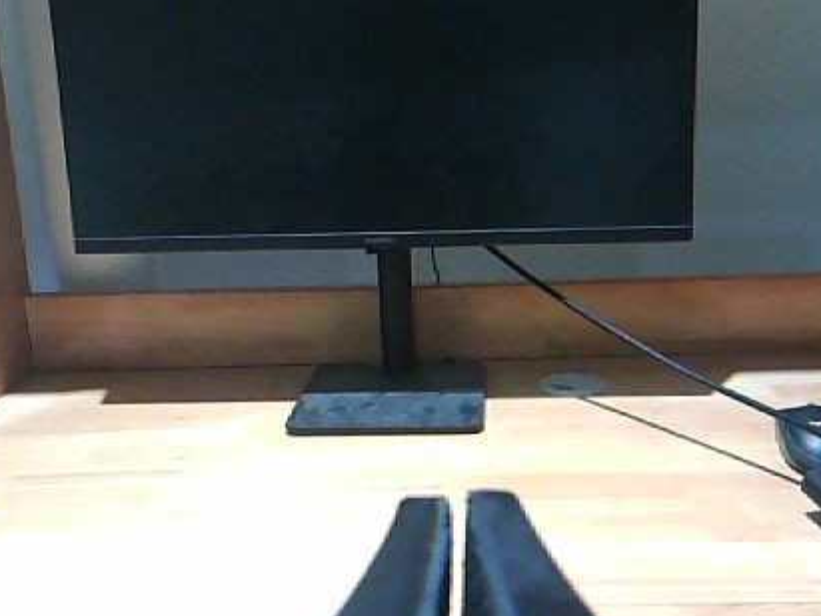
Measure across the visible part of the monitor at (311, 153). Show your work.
Physical size ≈ 54.6 cm
Endpoints: (64, 153), (692, 153)
Size in the image = 692 − 64 = 628 px
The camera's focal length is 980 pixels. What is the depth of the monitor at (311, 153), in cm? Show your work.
Distance = focal length × physical size / size in the image = 980 × 54.6 / 628 = 85.2 cm
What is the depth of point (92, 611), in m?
0.59
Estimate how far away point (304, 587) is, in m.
0.61
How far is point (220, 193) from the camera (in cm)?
86.8
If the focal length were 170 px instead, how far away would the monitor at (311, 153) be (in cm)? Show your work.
Distance = focal length × physical size / size in the image = 170 × 54.6 / 628 = 14.8 cm
